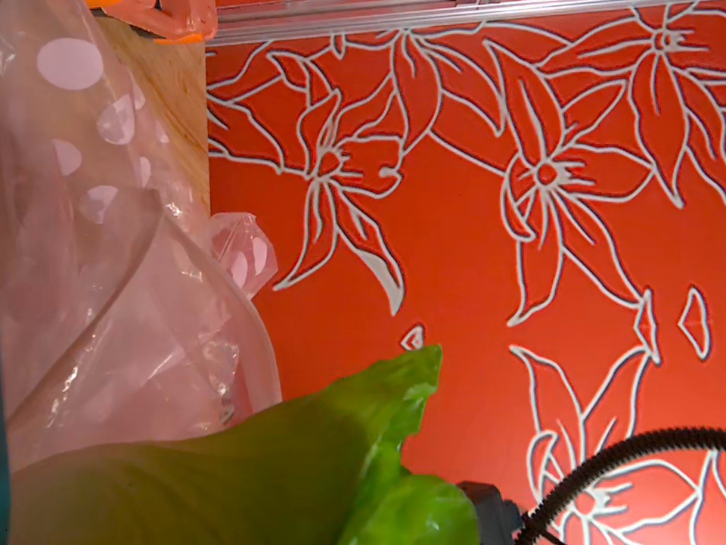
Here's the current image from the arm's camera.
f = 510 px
i need the depth for pixel [497, 127]
In millimeters, please. Reply in plain English. Answer: Maybe 733 mm.
Quick one: depth of pixel [553, 198] in millimeters? Reply in plain English. Answer: Roughly 719 mm from the viewpoint.
From the camera, how far is pixel [674, 25] in millimeters? Reply in plain English. Answer: The depth is 761 mm.
what's the real distance pixel [448, 406] to pixel [674, 25]
In millimeters, please. Reply in plain English. Answer: It comes to 591 mm.
In three-dimensional space, how far apart are pixel [690, 281] and pixel [696, 28] in millimeters? Reply in plain English. Answer: My estimate is 336 mm.
Looking at this photo, what's the depth of pixel [696, 28] in millimeters? Reply in plain English. Answer: It's roughly 761 mm from the lens.
